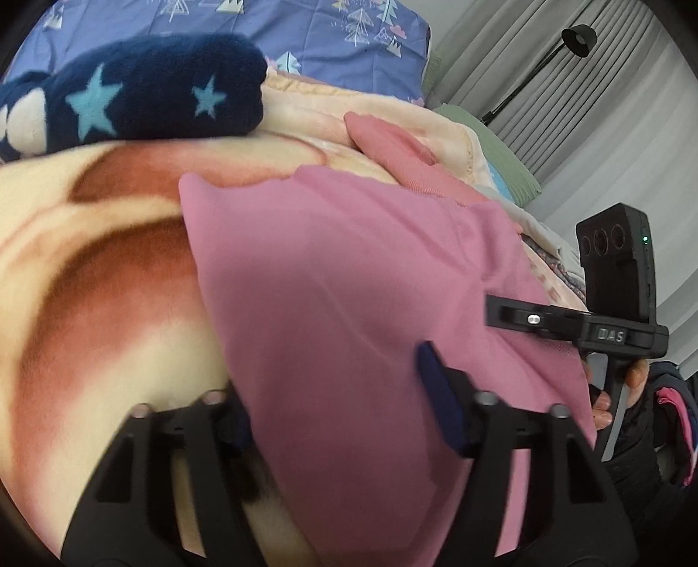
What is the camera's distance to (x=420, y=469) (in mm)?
82

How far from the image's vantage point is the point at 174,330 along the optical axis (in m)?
0.087

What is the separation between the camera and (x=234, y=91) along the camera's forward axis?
0.449 ft

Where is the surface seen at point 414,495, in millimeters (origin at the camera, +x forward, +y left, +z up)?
(75, -25, -84)

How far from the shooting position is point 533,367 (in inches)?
5.10

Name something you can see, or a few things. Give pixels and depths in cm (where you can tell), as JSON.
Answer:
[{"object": "cream fleece blanket", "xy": [87, 314]}, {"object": "blue patterned sheet", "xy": [305, 31]}, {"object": "mauve-pink garment", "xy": [349, 305], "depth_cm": 11.1}, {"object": "floor lamp", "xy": [575, 39]}]

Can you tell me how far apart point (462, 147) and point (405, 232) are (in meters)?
0.527

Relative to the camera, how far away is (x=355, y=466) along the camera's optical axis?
0.077 metres

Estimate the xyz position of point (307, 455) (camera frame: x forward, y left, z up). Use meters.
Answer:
(0.075, 0.014, -0.060)

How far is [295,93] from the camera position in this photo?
0.371 metres

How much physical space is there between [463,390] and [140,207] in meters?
0.164

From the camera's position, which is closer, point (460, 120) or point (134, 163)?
point (134, 163)

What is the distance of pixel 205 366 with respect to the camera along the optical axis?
0.285 ft

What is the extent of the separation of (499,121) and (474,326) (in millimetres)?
1202

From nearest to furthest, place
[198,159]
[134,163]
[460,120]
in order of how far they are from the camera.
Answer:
[134,163]
[198,159]
[460,120]

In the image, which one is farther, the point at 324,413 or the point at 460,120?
the point at 460,120

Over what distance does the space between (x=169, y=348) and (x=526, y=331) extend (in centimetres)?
18.0

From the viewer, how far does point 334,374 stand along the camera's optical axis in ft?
0.297
